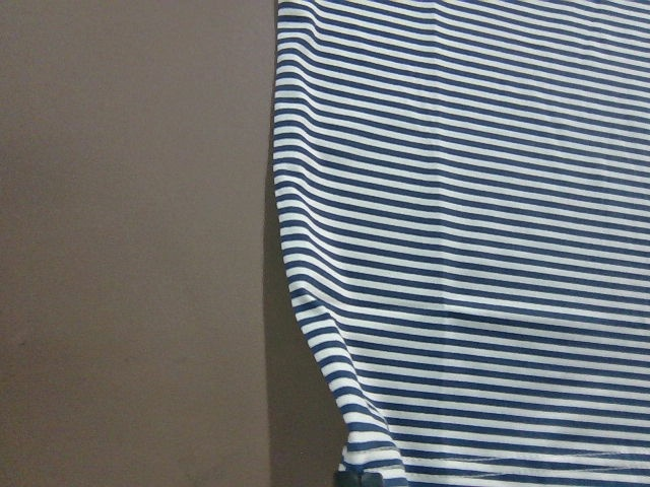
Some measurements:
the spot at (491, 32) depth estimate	0.256 m
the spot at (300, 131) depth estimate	0.223 m
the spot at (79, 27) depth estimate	0.217 m
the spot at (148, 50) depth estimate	0.221 m
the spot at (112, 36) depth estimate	0.219 m
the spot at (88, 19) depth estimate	0.218 m
